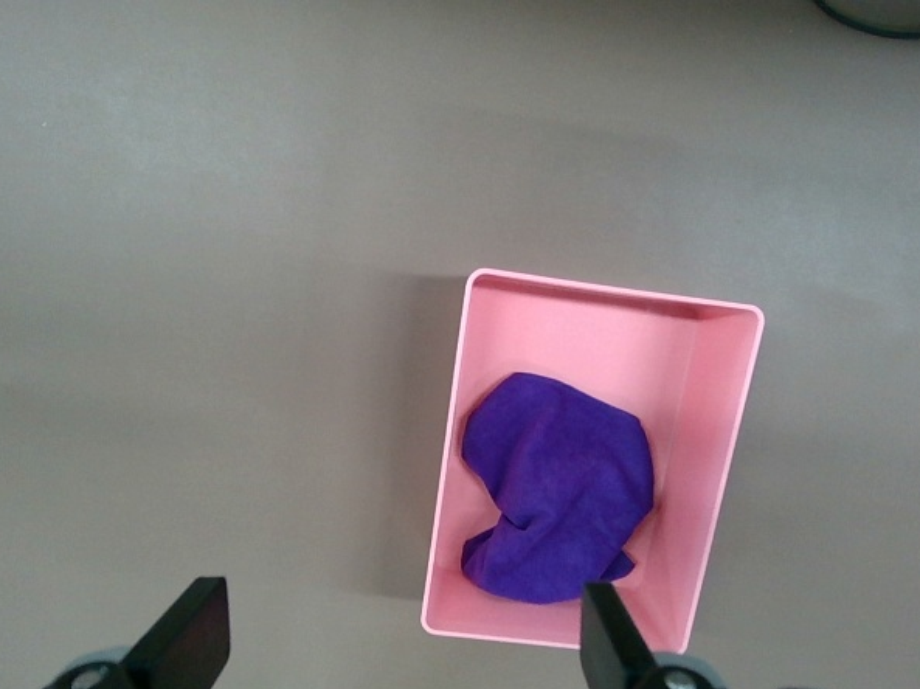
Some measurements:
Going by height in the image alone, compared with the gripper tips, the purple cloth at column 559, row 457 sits higher.
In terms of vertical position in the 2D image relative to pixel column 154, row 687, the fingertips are further up.
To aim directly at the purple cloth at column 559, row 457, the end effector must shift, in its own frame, down.
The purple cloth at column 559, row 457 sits 42.5 cm from the gripper's fingertips.
